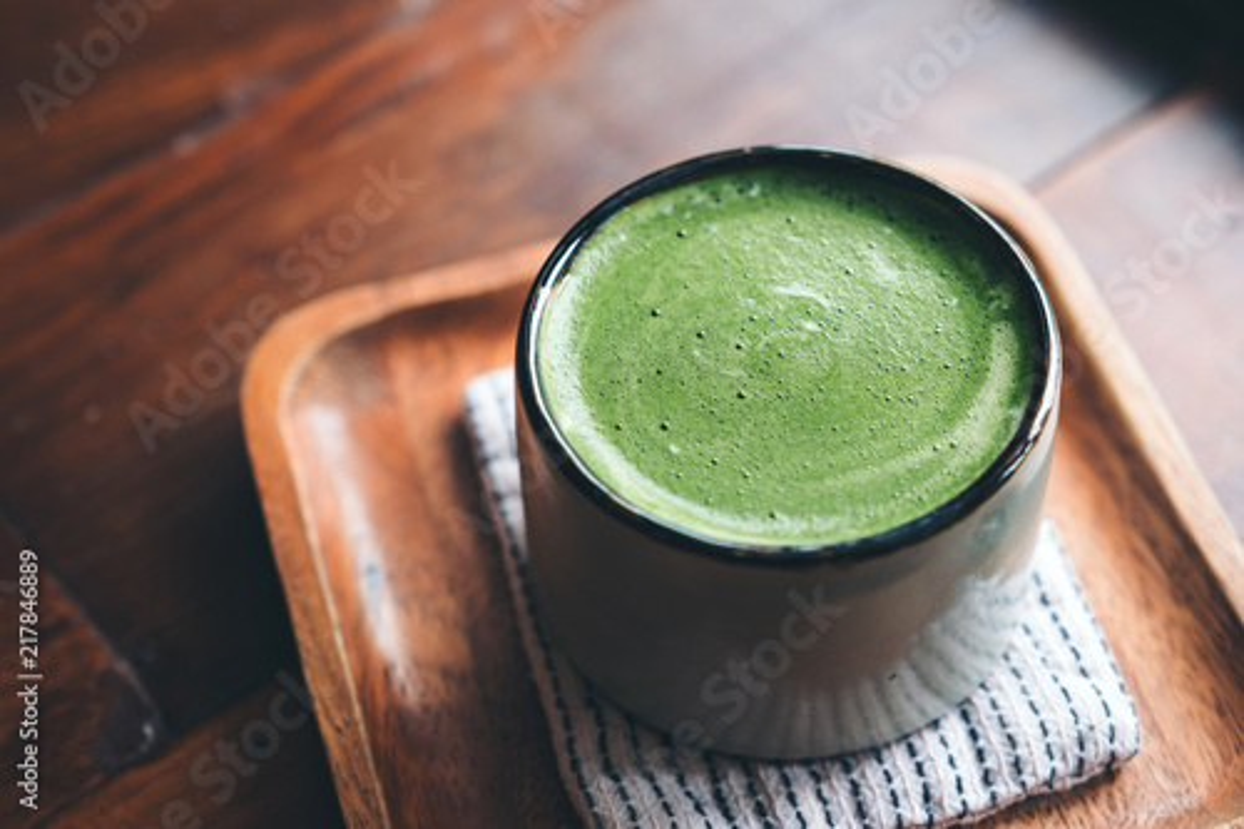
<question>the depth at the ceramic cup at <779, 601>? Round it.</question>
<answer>approximately 32 cm</answer>
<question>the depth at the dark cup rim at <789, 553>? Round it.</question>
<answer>approximately 31 cm</answer>
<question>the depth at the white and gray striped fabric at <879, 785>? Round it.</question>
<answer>approximately 36 cm</answer>
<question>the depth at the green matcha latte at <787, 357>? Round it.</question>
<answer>approximately 35 cm</answer>
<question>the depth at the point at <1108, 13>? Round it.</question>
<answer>approximately 50 cm</answer>
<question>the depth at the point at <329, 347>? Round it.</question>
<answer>approximately 42 cm</answer>
